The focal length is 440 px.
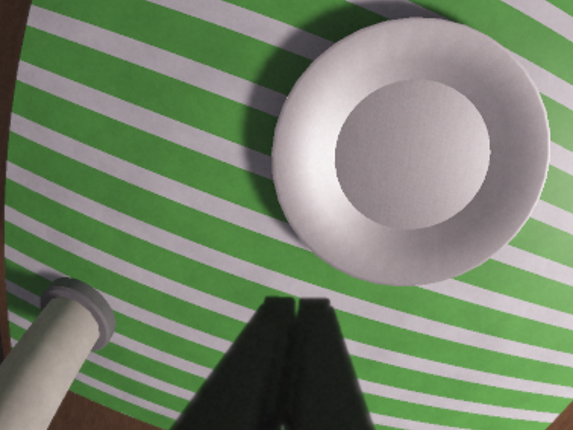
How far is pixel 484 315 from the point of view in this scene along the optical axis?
1.351 feet

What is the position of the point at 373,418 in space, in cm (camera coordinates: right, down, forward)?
(9.8, 24.9, 49.3)

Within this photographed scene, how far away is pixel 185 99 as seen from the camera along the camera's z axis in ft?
1.128

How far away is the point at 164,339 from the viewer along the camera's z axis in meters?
0.463

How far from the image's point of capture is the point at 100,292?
44.4 centimetres

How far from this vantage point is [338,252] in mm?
372

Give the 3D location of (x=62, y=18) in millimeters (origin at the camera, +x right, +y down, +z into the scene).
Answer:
(-197, -160, 322)

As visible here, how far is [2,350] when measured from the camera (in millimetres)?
1450

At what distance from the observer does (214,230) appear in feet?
1.294

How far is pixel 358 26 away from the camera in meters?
0.305

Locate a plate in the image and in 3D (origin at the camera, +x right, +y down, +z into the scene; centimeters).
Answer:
(411, 152), at (9.9, -5.0, 34.0)
